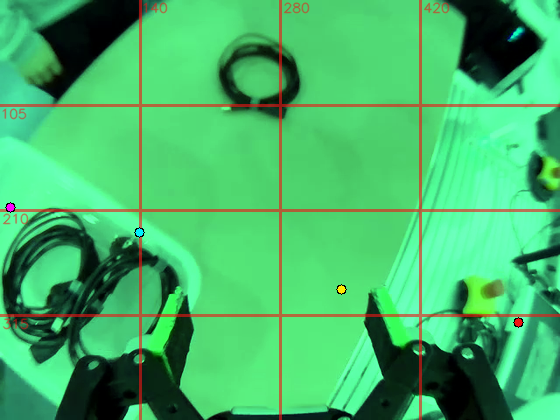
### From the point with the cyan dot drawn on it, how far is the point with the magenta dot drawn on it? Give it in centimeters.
about 25.6 cm

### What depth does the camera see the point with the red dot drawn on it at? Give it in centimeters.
about 57.0 cm

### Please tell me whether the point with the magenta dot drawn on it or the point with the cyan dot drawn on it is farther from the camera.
the point with the magenta dot drawn on it

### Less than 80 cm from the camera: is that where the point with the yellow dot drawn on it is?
yes

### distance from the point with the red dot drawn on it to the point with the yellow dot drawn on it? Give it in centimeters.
about 52.6 cm

